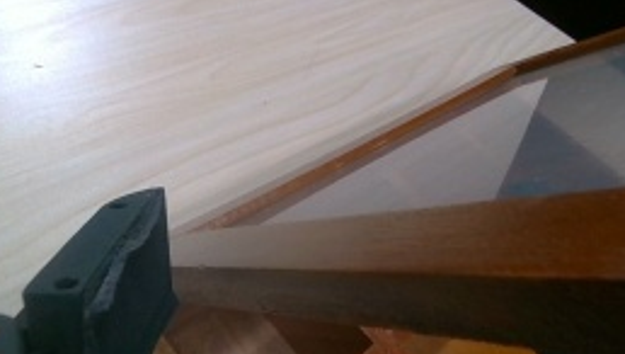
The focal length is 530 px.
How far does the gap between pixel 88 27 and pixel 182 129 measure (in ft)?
0.330

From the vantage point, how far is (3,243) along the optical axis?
21.2 cm

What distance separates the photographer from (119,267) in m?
0.072

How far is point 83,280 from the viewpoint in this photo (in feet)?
0.215

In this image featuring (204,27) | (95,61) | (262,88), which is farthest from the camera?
(204,27)

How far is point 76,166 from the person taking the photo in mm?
250

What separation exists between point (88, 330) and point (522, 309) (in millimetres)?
54

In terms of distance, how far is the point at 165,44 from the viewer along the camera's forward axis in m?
0.334

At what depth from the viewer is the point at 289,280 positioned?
0.101 meters

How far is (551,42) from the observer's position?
52.6cm

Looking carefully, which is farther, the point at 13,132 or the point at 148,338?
the point at 13,132

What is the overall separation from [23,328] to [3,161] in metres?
0.209

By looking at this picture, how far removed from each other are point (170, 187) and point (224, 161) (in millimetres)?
36

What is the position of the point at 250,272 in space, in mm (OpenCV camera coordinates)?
(-14, 21, 116)

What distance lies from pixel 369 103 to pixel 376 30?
0.100 metres

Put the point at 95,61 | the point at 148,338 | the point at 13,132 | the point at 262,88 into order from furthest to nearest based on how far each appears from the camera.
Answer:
the point at 262,88 > the point at 95,61 > the point at 13,132 > the point at 148,338

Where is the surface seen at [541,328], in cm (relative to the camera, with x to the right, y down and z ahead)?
(2.8, 1.8, 6.4)

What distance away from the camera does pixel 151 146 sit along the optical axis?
0.274m

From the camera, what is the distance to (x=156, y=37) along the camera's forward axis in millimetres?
336

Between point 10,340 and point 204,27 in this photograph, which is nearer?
point 10,340

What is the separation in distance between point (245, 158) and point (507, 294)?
0.233 meters

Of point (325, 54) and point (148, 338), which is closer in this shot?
point (148, 338)

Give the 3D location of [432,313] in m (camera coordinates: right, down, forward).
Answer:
(0.017, 0.020, 0.076)
